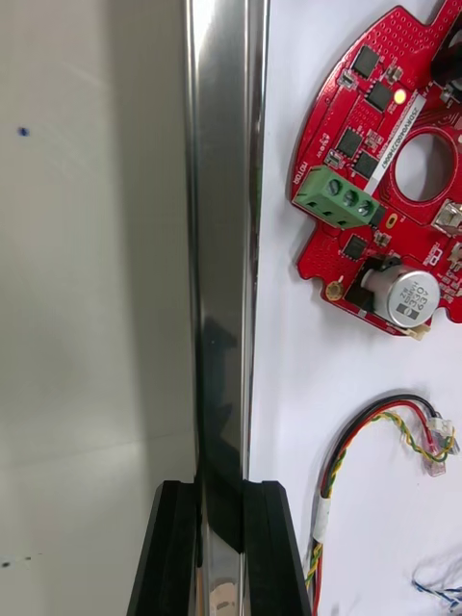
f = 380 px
Depth-wise, the spot at (119, 162) or the spot at (60, 550): which comes first? Tell me briefly.
The spot at (119, 162).
Which of these two is further from the camera: the spot at (154, 15), the spot at (149, 443)? Answer in a sentence.
That would be the spot at (149, 443).
Given 7 inches, is the spot at (95, 359) nearer the camera than that?
Yes
How far is it from the spot at (45, 244) over to the spot at (154, 15)? Answer in a sentence.
The distance is about 2.2 inches.
Please report the distance between the lens and the spot at (45, 244). Tell me briefly.
3.5 inches or so.
need distance the spot at (90, 385) to the spot at (60, 550)
Tell me briefly.
Best guess: 2.4 inches.
what depth is the spot at (90, 385) at
Tell me briefly.
Estimated at 4.0 inches.
